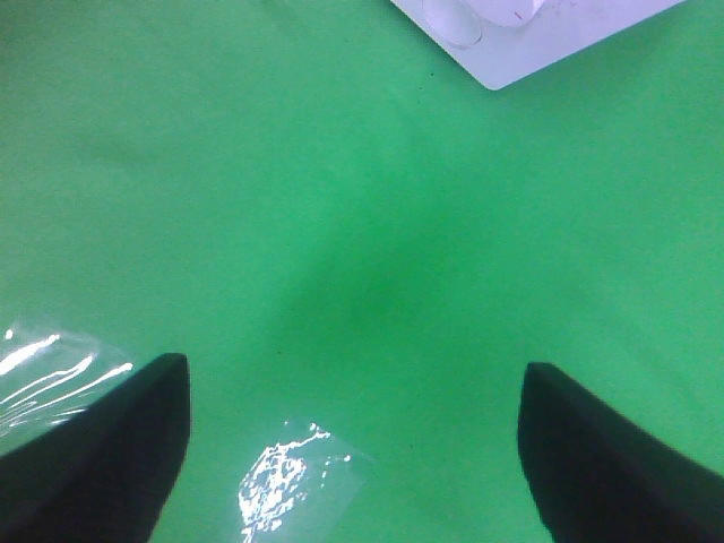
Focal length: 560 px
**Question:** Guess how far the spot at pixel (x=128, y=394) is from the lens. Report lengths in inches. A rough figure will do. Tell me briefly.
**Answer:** Close to 4 inches.

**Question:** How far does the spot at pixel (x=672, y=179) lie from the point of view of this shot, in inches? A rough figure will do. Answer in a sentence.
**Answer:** I'd say 14 inches.

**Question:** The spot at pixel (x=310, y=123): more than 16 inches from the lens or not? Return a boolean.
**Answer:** false

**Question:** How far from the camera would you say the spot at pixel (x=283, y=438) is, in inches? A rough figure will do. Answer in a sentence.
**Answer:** Its depth is about 12 inches.

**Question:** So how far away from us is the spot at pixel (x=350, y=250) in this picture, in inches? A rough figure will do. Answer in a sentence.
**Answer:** The spot at pixel (x=350, y=250) sits about 12 inches away.

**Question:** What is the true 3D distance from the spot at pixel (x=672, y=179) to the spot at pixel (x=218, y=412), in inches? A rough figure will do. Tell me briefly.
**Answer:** Around 12 inches.

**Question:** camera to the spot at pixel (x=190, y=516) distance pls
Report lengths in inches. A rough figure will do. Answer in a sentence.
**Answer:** That's 12 inches.

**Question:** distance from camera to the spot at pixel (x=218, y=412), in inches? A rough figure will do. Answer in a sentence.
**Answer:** It's about 12 inches away.

